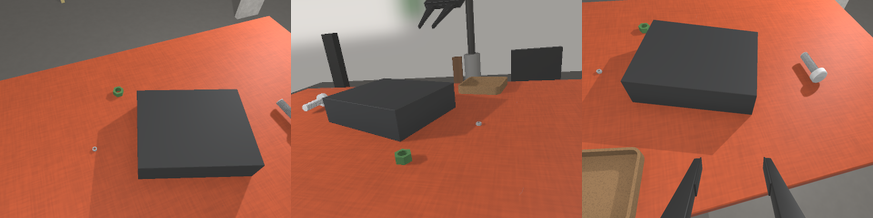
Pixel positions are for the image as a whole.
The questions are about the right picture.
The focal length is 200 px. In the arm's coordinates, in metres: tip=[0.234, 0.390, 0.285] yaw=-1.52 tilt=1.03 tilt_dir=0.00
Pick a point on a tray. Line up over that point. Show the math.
Tray: pixel (609, 188)
Going straight down, the gripper lands at: (724, 204)
Error right in the picture ≈ -0.183 m
Error up in the picture ≈ 0.023 m
Picture right, in the arm's axes = (cos(yaw), sin(yaw)) = (cos(-1.52), sin(-1.52)) = (0.051, -0.999)
Picture up, in the arm's axes = (-sin(yaw), cos(yaw)) = (0.999, 0.051)
Move = error right · picture right + error up · picture up = -0.183 · (0.051, -0.999) + 0.023 · (0.999, 0.051) = (0.014, 0.184) m
New position = tip + move = (0.234, 0.390) + (0.014, 0.184) = (0.248, 0.574) m
Distance to move = √(0.014² + 0.184²) = 0.185 m
Lined up before moving (within 0.02 m)? 0.185 ≥ 0.02, so no
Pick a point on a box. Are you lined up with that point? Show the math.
Box: pixel (695, 68)
Going straight down, the gripper lands at: (724, 204)
Error right in the picture ≈ -0.064 m
Error up in the picture ≈ 0.240 m
Picture right, in the arm's axes = (cos(yaw), sin(yaw)) = (cos(-1.52), sin(-1.52)) = (0.051, -0.999)
Picture up, in the arm's axes = (-sin(yaw), cos(yaw)) = (0.999, 0.051)
Move = error right · picture right + error up · picture up = -0.064 · (0.051, -0.999) + 0.240 · (0.999, 0.051) = (0.236, 0.076) m
New position = tip + move = (0.234, 0.390) + (0.236, 0.076) = (0.470, 0.466) m
Distance to move = √(0.236² + 0.076²) = 0.248 m
Lined up (within 0.02 m)? 0.248 ≥ 0.02, so no
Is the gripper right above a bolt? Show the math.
Bolt: pixel (814, 69)
Going straight down, the gripper lands at: (724, 204)
Error right in the picture ≈ 0.210 m
Error up in the picture ≈ 0.295 m
Picture right, in the arm's axes = (cos(yaw), sin(yaw)) = (cos(-1.52), sin(-1.52)) = (0.051, -0.999)
Picture up, in the arm's axes = (-sin(yaw), cos(yaw)) = (0.999, 0.051)
Move = error right · picture right + error up · picture up = 0.210 · (0.051, -0.999) + 0.295 · (0.999, 0.051) = (0.305, -0.195) m
New position = tip + move = (0.234, 0.390) + (0.305, -0.195) = (0.539, 0.195) m
Distance to move = √(0.305² + (-0.195)²) = 0.362 m
Lined up (within 0.02 m)? 0.362 ≥ 0.02, so no
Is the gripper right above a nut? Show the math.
Nut: pixel (599, 71)
Going straight down, the gripper lands at: (724, 204)
Error right in the picture ≈ -0.284 m
Error up in the picture ≈ 0.275 m
Picture right, in the arm's axes = (cos(yaw), sin(yaw)) = (cos(-1.52), sin(-1.52)) = (0.051, -0.999)
Picture up, in the arm's axes = (-sin(yaw), cos(yaw)) = (0.999, 0.051)
Move = error right · picture right + error up · picture up = -0.284 · (0.051, -0.999) + 0.275 · (0.999, 0.051) = (0.260, 0.298) m
New position = tip + move = (0.234, 0.390) + (0.260, 0.298) = (0.494, 0.688) m
Distance to move = √(0.260² + 0.298²) = 0.395 m
Lined up (within 0.02 m)? 0.395 ≥ 0.02, so no
